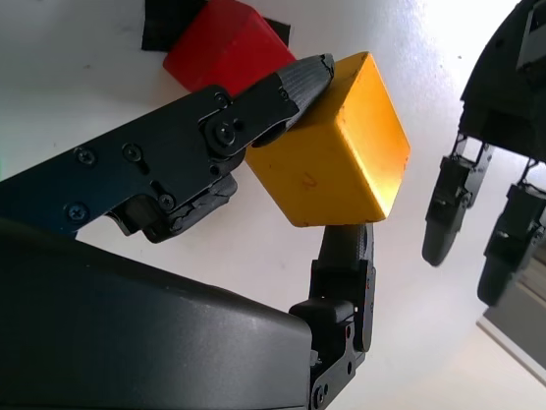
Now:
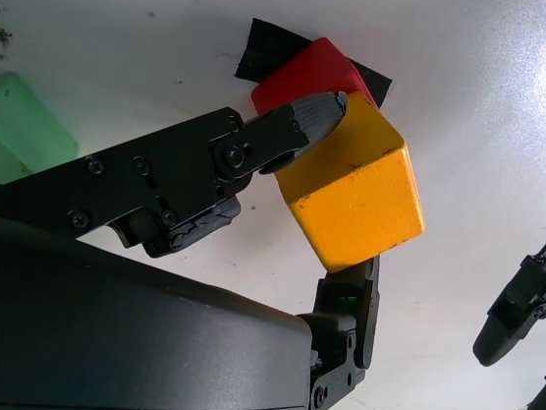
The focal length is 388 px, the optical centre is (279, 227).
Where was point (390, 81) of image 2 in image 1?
[288, 26]
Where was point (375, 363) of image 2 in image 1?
hidden
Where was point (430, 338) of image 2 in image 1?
[389, 270]
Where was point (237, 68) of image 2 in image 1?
[141, 41]
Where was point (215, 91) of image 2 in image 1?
[126, 70]
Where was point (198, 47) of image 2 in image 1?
[97, 26]
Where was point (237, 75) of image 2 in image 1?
[143, 48]
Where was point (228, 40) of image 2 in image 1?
[125, 14]
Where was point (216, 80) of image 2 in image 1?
[124, 57]
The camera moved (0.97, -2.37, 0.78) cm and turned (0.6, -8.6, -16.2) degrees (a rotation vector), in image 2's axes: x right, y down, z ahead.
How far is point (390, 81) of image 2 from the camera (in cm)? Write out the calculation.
Same point in image 1: (288, 26)
Lens distortion: small
Without the rotation = (288, 26) rotated by (-0.6, 8.6, 16.2) degrees = (403, 45)
Shift in y = 45 - 81 = -36 px
Pixels from centre = 45 - 227 = -182 px
Depth = (focal length * move down - pixels from centre * move ahead) / shift = (388 * (-2.37) - (-182) * 0.78) / (-36) = (-919.56 - (-141.96)) / (-36) = -777.6 / (-36) = 21.6 cm
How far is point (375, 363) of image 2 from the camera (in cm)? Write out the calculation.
Same point in image 1: hidden, so can't triangulate
Estimated depth: about 44.2 cm
